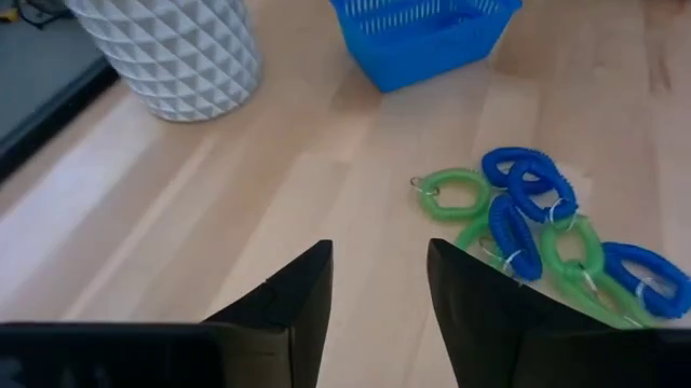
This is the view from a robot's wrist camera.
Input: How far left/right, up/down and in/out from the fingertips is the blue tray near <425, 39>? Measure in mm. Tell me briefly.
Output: Approximately 57 mm right, 82 mm up and 238 mm forward.
